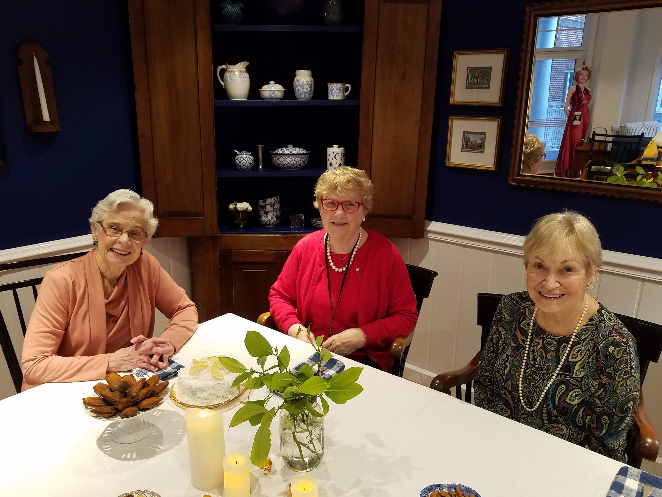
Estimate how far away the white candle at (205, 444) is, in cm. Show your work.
Opposite edges: (202, 408), (210, 489)
True size ≈ 16.7 cm
Size in the image = √((210 - 202)² + (489 - 408)²) = 81 px
Focal length ≈ 500 px
Distance = focal length · true size / size in the image = 500 · 16.7 / 81 = 103.1 cm
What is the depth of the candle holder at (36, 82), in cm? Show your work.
Opposite edges: (29, 43), (44, 131)
True size ≈ 33.0 cm
Size in the image = √((44 - 29)² + (131 - 43)²) = 89 px
Distance = focal length · true size / size in the image = 500 · 33.0 / 89 = 185.4 cm
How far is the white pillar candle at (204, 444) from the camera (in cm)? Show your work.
Opposite edges: (202, 409), (209, 490)
True size ≈ 16.7 cm
Size in the image = √((209 - 202)² + (490 - 409)²) = 81 px
Distance = focal length · true size / size in the image = 500 · 16.7 / 81 = 103.1 cm
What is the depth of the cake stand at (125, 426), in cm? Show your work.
Opposite edges: (83, 410), (168, 398)
True size ≈ 20.0 cm
Size in the image = √((168 - 83)² + (410 - 398)²) = 86 px
Distance = focal length · true size / size in the image = 500 · 20.0 / 86 = 116.3 cm
